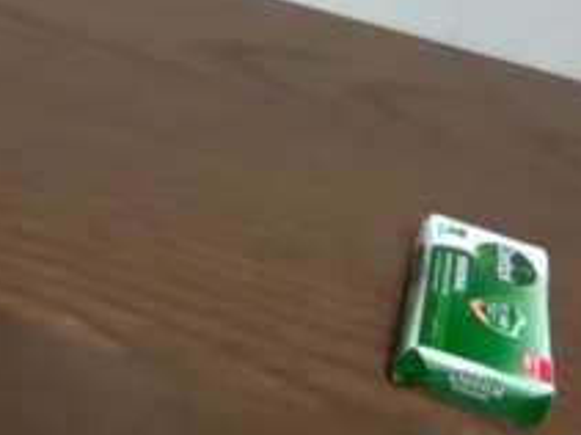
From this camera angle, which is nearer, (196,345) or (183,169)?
(196,345)

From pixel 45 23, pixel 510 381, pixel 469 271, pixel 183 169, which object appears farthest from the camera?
pixel 45 23

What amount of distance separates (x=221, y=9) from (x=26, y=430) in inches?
13.84

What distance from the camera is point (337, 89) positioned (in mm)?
528

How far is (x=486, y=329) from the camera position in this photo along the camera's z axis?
348 millimetres

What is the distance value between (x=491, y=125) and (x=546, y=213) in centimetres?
8.4

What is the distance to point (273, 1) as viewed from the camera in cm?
60.6

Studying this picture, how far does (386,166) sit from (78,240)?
17.8cm

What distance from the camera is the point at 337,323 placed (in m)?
0.370

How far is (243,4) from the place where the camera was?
1.935 feet

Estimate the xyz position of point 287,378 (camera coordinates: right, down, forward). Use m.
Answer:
(-0.001, 0.059, 0.339)

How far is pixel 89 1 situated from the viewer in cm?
53.6

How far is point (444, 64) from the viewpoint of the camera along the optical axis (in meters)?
0.594

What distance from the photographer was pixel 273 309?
365 mm

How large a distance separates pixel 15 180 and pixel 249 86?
6.41 inches

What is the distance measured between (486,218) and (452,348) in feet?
0.451

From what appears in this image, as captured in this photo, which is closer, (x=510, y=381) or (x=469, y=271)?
(x=510, y=381)

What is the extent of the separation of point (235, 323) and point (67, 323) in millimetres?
65

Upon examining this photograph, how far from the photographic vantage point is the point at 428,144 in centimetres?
50.5

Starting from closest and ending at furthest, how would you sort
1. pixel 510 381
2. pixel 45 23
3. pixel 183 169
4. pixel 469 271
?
pixel 510 381 < pixel 469 271 < pixel 183 169 < pixel 45 23

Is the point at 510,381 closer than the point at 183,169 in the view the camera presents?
Yes

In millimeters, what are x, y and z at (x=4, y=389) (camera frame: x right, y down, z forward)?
(-96, 57, 300)

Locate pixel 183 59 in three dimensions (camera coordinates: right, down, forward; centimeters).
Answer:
(-6.2, -9.2, 51.0)
